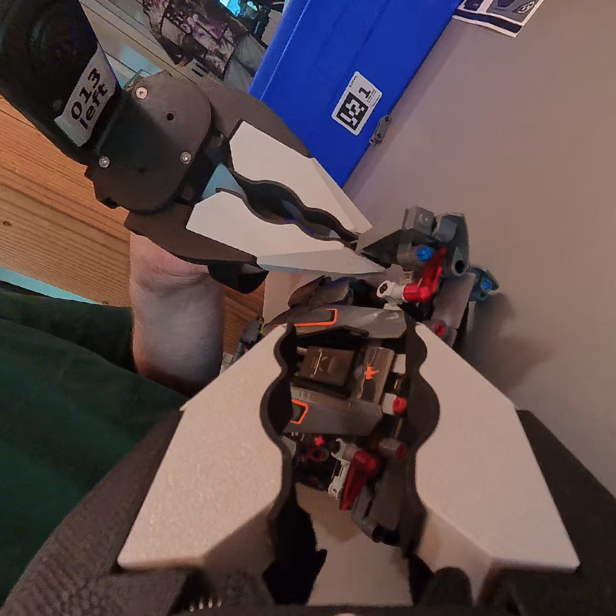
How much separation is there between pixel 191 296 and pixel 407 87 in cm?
26.8

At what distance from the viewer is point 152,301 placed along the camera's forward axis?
326 mm

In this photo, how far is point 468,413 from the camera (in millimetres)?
85

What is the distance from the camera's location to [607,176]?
0.156 meters

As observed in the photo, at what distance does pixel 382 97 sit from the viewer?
0.383m

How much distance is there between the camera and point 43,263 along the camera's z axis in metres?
0.686

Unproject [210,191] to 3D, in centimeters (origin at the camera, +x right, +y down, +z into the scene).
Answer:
(-5.3, -6.2, 24.3)

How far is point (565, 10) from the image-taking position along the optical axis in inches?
8.99

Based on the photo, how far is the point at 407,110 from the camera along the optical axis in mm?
362

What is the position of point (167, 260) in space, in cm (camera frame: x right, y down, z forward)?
(-8.3, -2.5, 26.2)

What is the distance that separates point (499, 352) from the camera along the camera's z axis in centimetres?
16.3

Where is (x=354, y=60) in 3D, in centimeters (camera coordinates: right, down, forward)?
(4.2, -20.1, 36.3)

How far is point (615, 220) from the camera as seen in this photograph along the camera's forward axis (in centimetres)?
14.4
